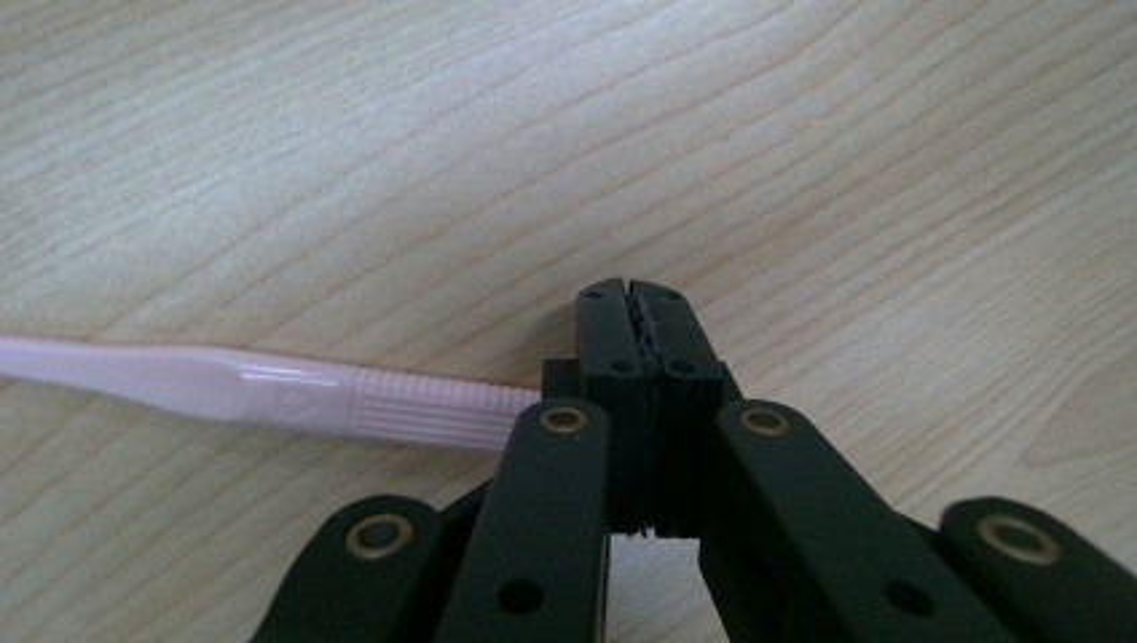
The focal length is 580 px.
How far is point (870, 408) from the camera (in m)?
0.124
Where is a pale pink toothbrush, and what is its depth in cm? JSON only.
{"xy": [269, 389], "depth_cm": 9.9}
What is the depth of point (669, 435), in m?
0.080
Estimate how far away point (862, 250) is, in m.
0.119
